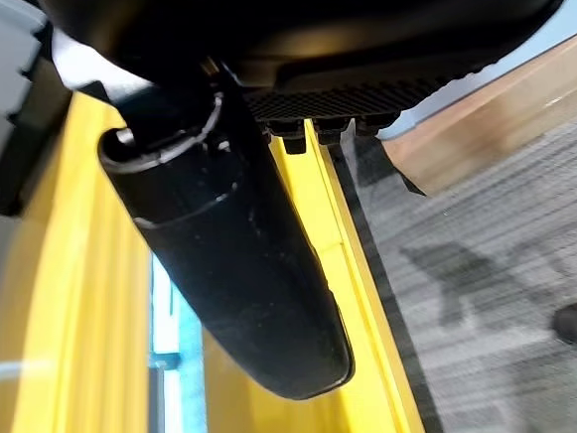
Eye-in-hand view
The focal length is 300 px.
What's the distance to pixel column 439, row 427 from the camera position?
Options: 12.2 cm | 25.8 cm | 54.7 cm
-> 54.7 cm
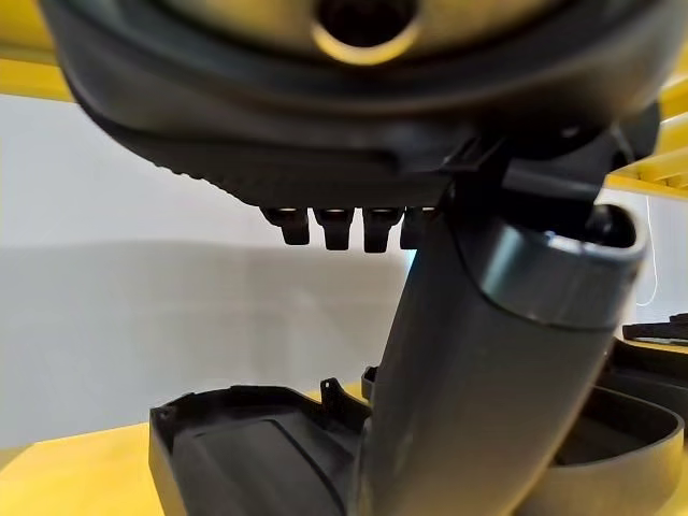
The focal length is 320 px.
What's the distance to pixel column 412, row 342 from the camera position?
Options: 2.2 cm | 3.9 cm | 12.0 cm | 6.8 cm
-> 6.8 cm
